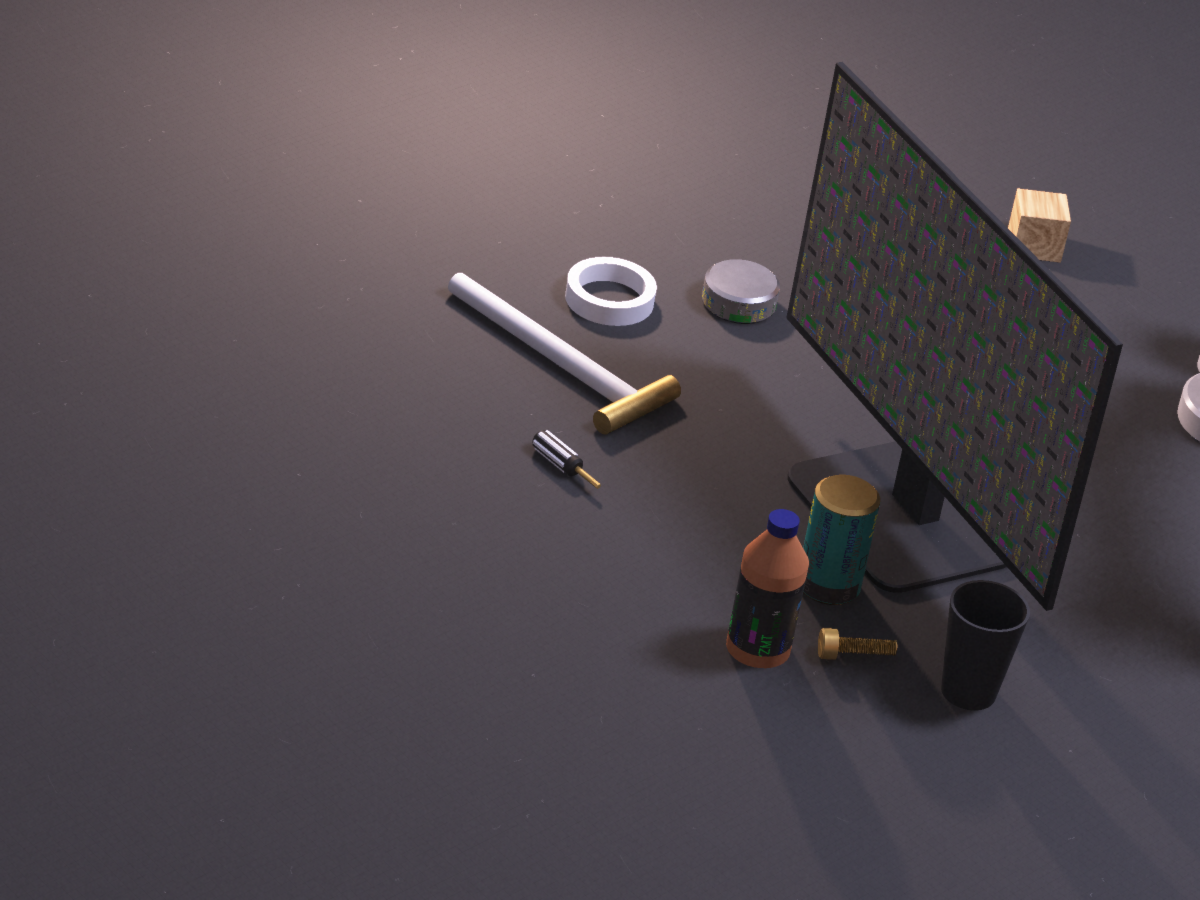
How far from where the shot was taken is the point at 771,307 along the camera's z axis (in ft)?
13.108

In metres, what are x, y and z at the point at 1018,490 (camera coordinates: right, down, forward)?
(0.413, 0.040, 3.517)

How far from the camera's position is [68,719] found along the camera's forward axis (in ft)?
10.907

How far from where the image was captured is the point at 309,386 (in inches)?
149.32

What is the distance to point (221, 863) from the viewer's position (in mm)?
3198

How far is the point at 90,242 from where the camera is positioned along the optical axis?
395.6 centimetres

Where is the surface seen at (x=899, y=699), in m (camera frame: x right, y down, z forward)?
(0.294, 0.245, 3.504)

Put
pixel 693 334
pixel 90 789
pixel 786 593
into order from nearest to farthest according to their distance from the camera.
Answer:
pixel 90 789 < pixel 786 593 < pixel 693 334

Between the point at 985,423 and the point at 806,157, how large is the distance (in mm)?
827

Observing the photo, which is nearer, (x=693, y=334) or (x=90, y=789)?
(x=90, y=789)

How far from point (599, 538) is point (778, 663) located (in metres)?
0.249

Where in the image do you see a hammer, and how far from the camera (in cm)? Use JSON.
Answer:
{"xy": [570, 359], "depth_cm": 385.7}

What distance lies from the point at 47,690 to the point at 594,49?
140.1cm

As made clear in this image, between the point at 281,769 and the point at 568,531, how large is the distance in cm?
48.2

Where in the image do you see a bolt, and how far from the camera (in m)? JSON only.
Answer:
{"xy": [852, 645], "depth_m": 3.531}

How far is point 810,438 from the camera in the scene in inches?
150.97

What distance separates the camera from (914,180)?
3583 millimetres

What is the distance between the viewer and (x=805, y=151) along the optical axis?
4.307 meters

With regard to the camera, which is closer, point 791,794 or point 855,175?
point 791,794
